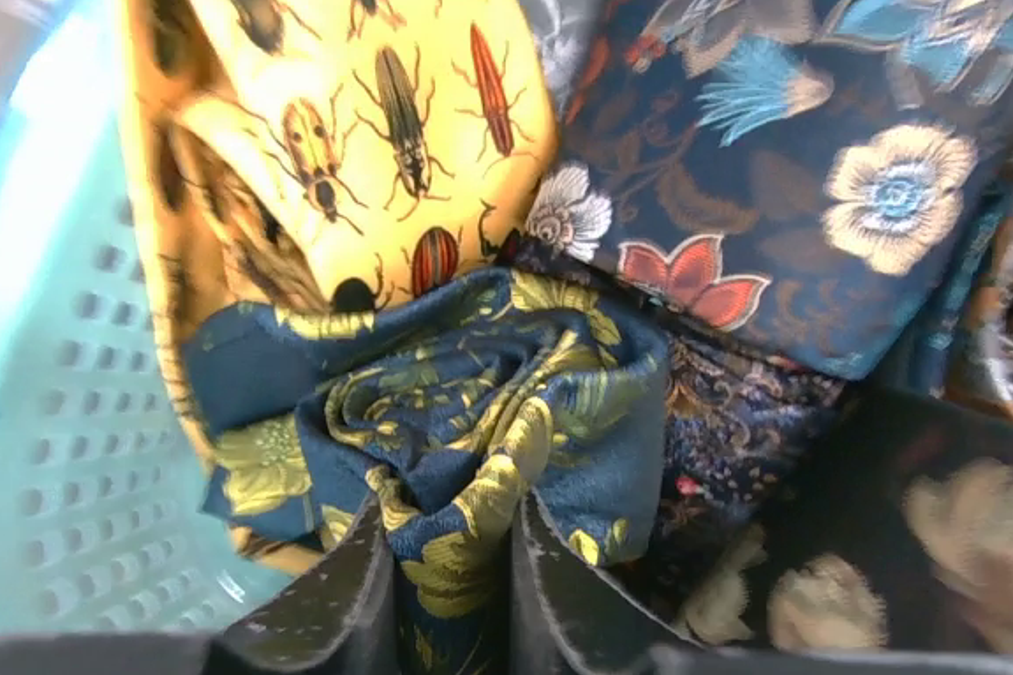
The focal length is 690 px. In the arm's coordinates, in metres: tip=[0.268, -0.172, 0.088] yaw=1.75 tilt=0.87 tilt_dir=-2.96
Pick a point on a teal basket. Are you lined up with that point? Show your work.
Teal basket: at (37, 471)
Spot straight below the gripper: (460, 499)
Offset right in the picture ≈ -0.092 m
Offset up in the picture ≈ 0.005 m
Picture right, in the arm's axes = (cos(yaw), sin(yaw)) = (cos(1.75), sin(1.75)) = (-0.178, 0.984)
Picture up, in the arm's axes = (-sin(yaw), cos(yaw)) = (-0.984, -0.178)
Move = offset right × picture right + offset up × picture up = -0.092 × (-0.178, 0.984) + 0.005 × (-0.984, -0.178) = (0.011, -0.091) m
Goal = tip + move = (0.268, -0.172) + (0.011, -0.091) = (0.279, -0.263) m
Length of the move = √(0.011² + (-0.091)²) = 0.092 m
Lined up (within 0.02 m)? 0.092 ≥ 0.02, so no
